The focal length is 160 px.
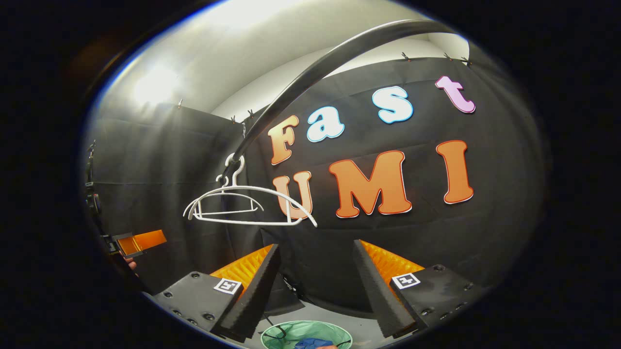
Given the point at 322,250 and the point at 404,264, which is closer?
the point at 404,264

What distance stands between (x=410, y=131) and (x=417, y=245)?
1.954 feet

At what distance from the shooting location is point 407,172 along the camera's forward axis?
1.895 ft

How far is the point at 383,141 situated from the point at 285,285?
1459 mm

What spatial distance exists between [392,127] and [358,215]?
51.2cm

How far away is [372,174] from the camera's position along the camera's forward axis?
2.199ft

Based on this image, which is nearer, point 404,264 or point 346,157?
point 404,264

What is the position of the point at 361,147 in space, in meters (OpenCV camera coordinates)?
(0.240, -0.171, 0.711)

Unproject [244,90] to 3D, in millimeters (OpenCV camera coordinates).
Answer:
(-1102, -1621, 1951)

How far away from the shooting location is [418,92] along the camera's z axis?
536 mm

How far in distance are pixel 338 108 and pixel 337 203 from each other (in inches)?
23.86

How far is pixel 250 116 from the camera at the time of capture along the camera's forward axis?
127.1cm

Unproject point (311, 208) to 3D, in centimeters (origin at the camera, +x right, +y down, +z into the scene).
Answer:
(-0.7, 19.1, 84.3)

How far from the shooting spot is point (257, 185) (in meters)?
1.11

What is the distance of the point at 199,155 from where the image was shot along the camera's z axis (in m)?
0.87

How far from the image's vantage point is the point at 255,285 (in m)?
0.07

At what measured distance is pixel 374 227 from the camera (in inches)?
25.47

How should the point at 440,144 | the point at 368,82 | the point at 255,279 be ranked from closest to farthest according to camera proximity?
the point at 255,279
the point at 440,144
the point at 368,82

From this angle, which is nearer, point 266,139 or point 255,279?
point 255,279

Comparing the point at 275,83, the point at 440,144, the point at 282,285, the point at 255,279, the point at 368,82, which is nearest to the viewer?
the point at 255,279

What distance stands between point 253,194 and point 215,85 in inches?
87.72

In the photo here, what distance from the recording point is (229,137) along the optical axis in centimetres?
112.0

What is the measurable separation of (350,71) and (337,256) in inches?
52.41
